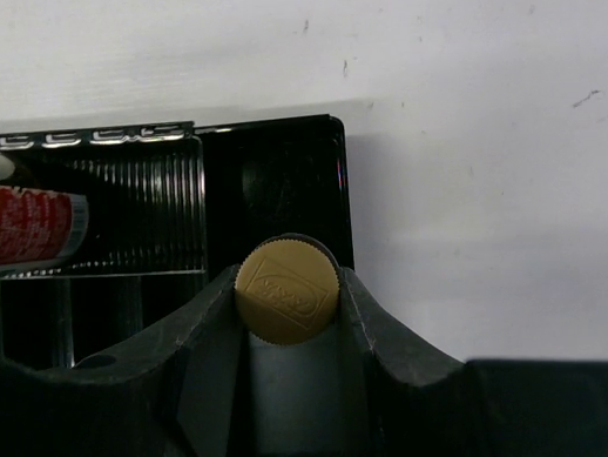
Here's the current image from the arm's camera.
Input: Give me the range from the camera to point (456, 308). No need to be exact. Reply in plain English.
Output: From the viewpoint of this photo, point (456, 308) is 29 centimetres away.
Input: What's the depth to point (343, 313)? No need to be exact. Reply in plain English.
Output: The distance between the lens and point (343, 313) is 11 centimetres.
Input: how far away is point (298, 21) from the camera in this shot
No need to be exact. Reply in plain English.
Output: The estimated depth of point (298, 21) from the camera is 29 centimetres.
Input: What's the range from the camera to point (153, 363)? No need to be exact. Reply in plain English.
Output: The camera sees point (153, 363) at a depth of 7 centimetres.
